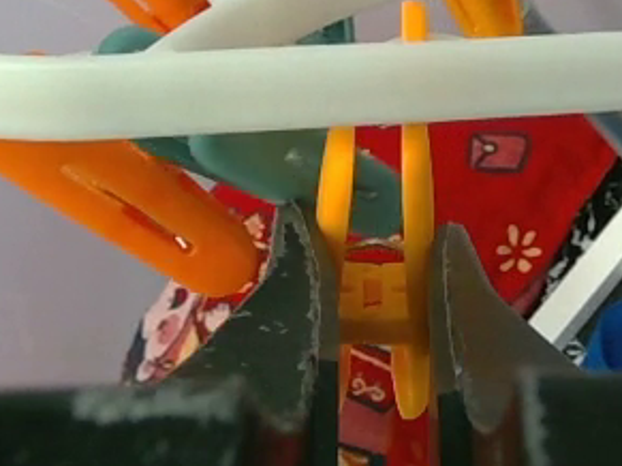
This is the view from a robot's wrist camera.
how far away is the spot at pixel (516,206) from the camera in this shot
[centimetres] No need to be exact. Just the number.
67
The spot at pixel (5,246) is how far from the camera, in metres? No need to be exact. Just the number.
0.96
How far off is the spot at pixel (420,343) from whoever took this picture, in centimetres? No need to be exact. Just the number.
12
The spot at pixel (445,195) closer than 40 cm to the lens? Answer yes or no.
No
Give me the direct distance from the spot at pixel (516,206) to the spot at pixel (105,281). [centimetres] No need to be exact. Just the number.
56
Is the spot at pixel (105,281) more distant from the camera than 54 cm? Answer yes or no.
Yes
